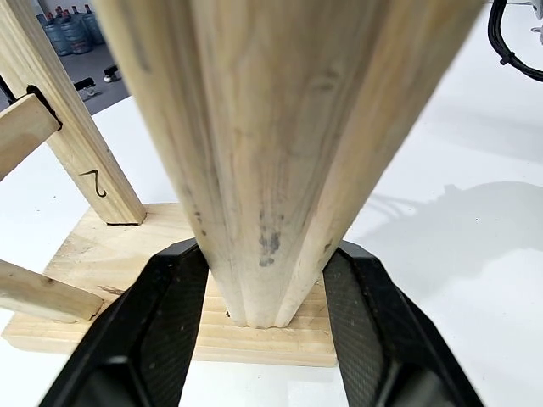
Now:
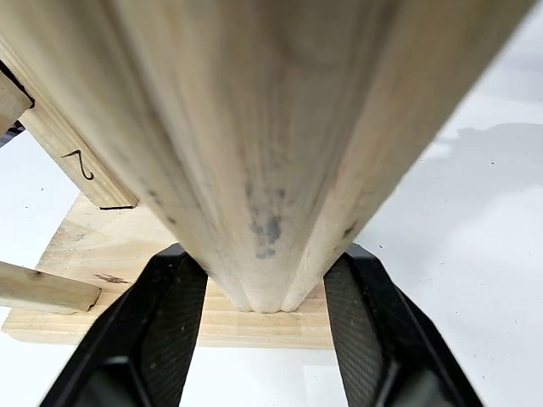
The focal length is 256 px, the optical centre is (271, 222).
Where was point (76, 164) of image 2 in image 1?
[92, 182]
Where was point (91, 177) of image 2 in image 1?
[103, 195]
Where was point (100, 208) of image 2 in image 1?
[107, 223]
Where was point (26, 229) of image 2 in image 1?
[34, 232]
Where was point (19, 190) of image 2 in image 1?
[34, 194]
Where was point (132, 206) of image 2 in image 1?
[138, 223]
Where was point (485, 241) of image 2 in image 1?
[465, 295]
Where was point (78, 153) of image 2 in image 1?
[95, 172]
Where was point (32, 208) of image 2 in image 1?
[43, 213]
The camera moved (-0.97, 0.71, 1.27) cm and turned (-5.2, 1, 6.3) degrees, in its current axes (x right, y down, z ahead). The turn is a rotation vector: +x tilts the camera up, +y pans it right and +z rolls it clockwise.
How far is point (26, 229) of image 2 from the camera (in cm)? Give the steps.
Match in image 1: (34, 232)
Lens distortion: small
Corrected for the turn = (34, 232) rotated by (5.2, -1, -6.3) degrees = (28, 235)
Disparity in y = 235 - 229 = 6 px, too small to triangulate
Depth ≈ 24.7 cm
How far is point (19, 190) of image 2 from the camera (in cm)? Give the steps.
Match in image 1: (34, 194)
Lens distortion: small
Corrected for the turn = (34, 194) rotated by (5.2, -1, -6.3) degrees = (20, 197)
Disparity in y = 197 - 190 = 7 px, too small to triangulate
Depth ≈ 28.2 cm
